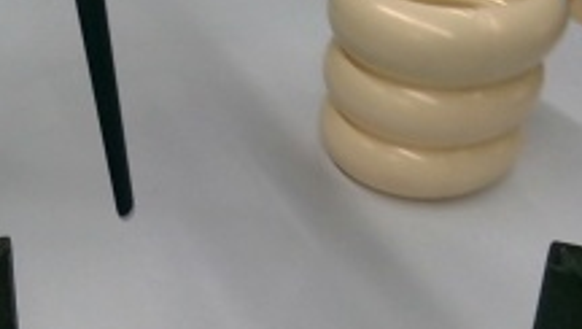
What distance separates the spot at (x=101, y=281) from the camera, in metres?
Approximately 0.258m.
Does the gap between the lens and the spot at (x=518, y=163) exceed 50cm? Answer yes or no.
No.
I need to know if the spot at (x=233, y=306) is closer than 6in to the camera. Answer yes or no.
No.
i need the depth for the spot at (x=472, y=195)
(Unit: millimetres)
Approximately 311mm.
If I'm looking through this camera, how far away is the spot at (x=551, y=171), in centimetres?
Approximately 32.7cm.
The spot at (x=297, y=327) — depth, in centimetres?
Approximately 24.5cm.
